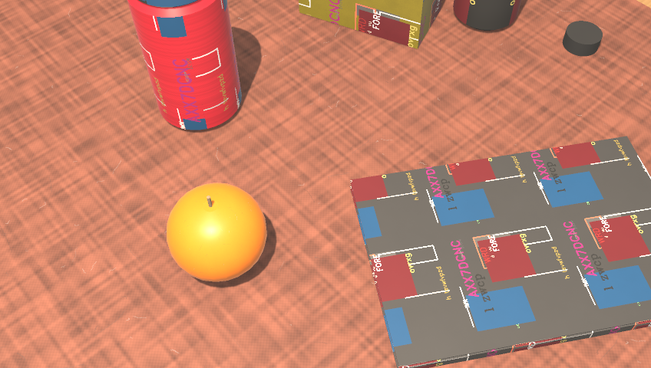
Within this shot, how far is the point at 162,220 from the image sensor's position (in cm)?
56.7

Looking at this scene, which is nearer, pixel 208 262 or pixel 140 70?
pixel 208 262

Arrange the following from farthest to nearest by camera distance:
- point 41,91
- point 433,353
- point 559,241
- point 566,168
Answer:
point 41,91, point 566,168, point 559,241, point 433,353

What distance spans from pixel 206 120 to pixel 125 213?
4.07 inches

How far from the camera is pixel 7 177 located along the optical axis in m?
0.59

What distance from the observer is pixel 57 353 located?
1.642 feet

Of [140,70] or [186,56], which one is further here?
[140,70]

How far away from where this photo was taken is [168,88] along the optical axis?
57.9 centimetres

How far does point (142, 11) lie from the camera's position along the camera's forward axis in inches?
20.51

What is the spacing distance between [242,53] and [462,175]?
24.5 centimetres

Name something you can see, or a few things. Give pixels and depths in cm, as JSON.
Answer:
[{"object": "cap", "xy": [582, 38], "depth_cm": 66.5}]

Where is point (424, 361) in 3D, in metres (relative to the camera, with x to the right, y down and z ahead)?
(0.067, 0.120, 0.483)

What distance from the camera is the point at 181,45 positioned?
539mm

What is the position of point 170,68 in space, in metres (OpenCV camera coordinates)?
(-0.121, -0.090, 0.559)

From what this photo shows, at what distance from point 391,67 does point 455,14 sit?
0.09 metres

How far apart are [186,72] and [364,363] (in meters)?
0.26

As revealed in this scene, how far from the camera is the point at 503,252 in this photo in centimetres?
53.4

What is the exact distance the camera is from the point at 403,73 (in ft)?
2.17
